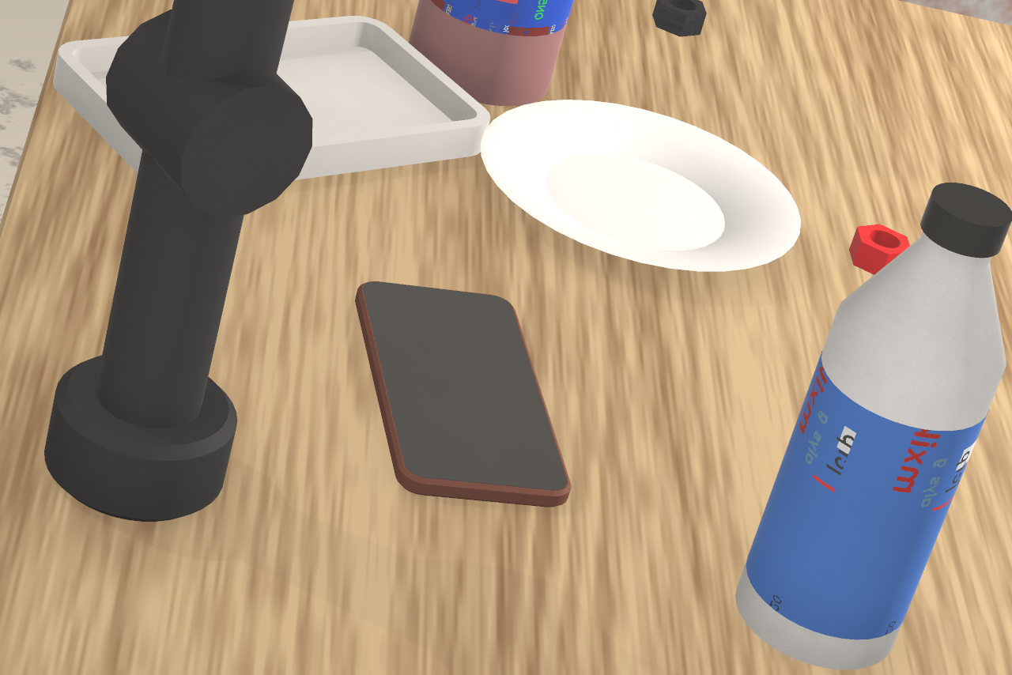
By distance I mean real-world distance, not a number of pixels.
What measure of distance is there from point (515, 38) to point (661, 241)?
0.467 ft

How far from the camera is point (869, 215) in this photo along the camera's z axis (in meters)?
1.35

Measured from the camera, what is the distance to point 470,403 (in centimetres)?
110.1

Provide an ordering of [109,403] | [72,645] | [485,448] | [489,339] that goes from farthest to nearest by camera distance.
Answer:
[489,339], [485,448], [109,403], [72,645]

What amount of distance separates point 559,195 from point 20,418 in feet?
1.13

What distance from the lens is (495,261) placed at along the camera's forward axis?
1.22 meters

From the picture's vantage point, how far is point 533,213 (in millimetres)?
1237

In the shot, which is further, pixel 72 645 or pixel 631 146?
pixel 631 146

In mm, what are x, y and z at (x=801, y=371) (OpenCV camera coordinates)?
(133, 15, 1205)

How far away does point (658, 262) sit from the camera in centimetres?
122.7

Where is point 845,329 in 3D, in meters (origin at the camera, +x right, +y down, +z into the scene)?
(0.123, -0.003, 0.969)

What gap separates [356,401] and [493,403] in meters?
0.06

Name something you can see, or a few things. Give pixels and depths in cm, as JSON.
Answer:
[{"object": "bottle", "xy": [881, 443], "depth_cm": 96.8}]

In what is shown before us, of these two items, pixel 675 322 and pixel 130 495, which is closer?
pixel 130 495

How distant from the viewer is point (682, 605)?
1.03m

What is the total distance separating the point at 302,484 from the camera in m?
1.04

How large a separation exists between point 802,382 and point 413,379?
0.19 m

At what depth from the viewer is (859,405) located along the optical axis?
96.6 cm
